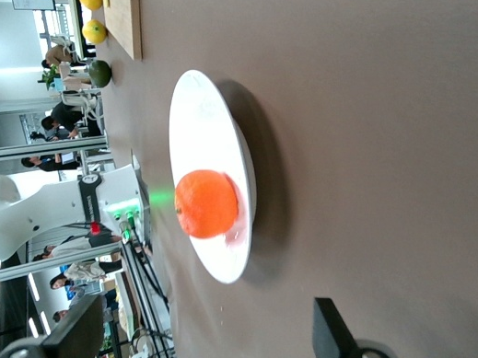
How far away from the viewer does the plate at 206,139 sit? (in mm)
398 mm
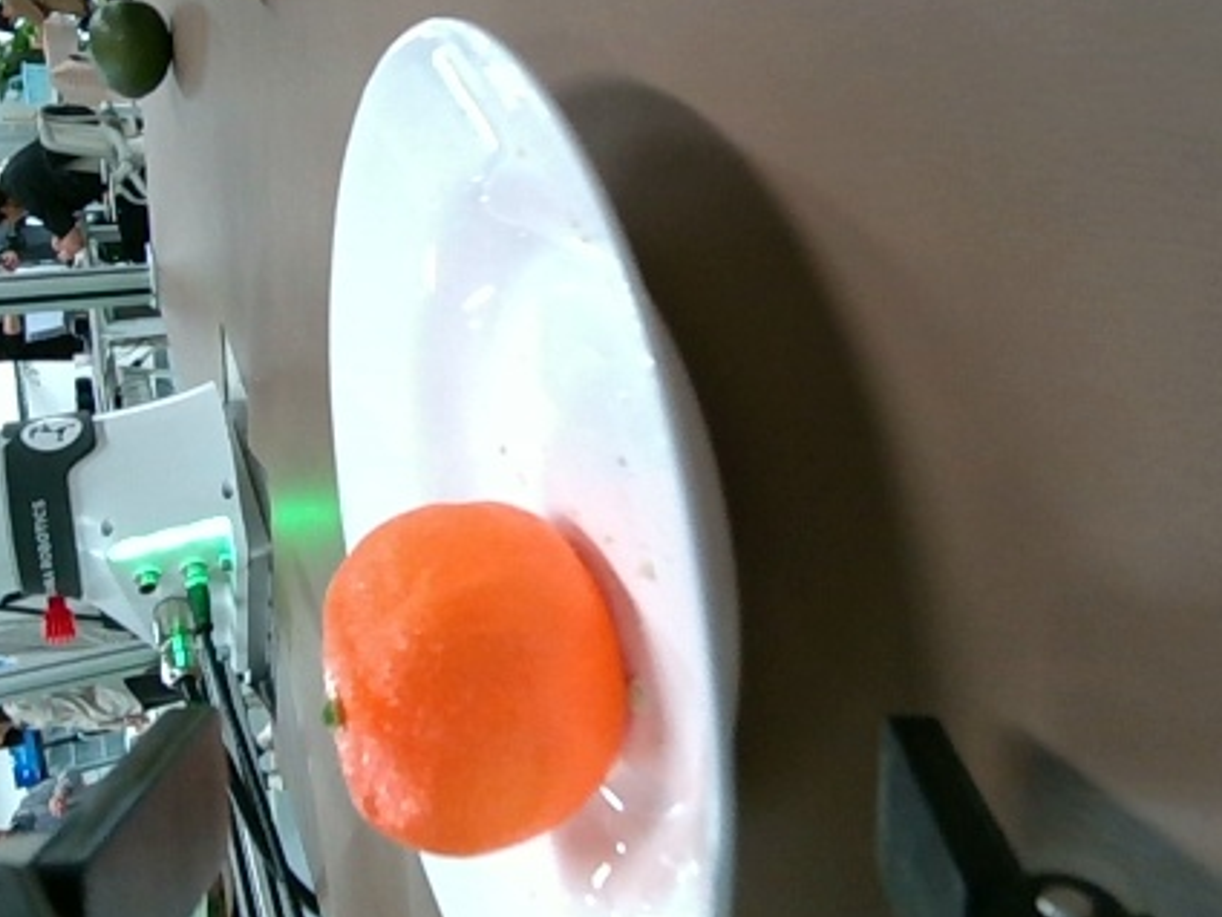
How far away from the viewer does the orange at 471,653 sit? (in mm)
214 mm
